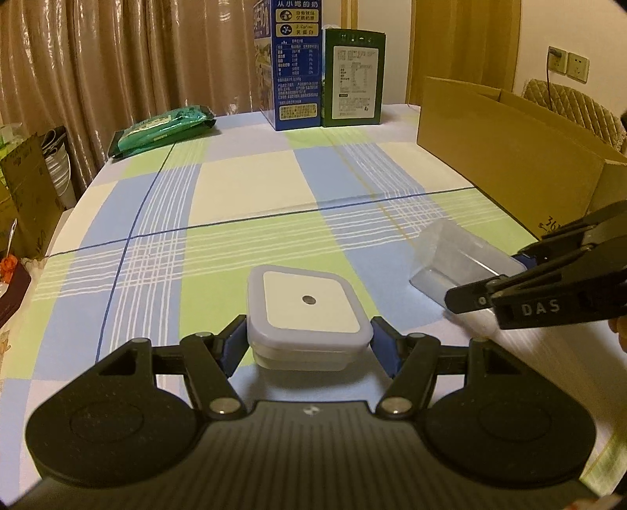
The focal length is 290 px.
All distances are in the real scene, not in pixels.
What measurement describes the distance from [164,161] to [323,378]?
17.12 inches

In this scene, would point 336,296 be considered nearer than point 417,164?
Yes

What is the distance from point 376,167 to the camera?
40.3 cm

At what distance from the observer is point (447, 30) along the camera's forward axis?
0.599 m

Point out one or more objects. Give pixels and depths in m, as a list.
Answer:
- green carton (352, 79): 0.487 m
- case (450, 255): 0.187 m
- open cardboard box (510, 156): 0.290 m
- white square lidded box (309, 301): 0.146 m
- blue carton (298, 79): 0.470 m
- green packet (164, 125): 0.472 m

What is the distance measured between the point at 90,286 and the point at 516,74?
129.9cm

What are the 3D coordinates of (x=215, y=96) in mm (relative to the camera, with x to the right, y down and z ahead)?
(-480, -776, 1272)

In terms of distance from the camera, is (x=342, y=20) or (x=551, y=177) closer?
(x=551, y=177)

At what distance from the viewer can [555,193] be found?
0.235m

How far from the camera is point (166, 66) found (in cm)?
106.2

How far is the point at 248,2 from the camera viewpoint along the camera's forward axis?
0.991 metres

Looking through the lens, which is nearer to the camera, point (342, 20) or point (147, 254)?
point (147, 254)

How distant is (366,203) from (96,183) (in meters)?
0.435

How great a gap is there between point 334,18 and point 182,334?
128.0cm

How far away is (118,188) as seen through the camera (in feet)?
1.218

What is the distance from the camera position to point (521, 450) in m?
0.036

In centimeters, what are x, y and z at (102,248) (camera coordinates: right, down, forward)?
(-23.3, -0.2, 26.7)

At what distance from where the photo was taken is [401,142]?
0.486m
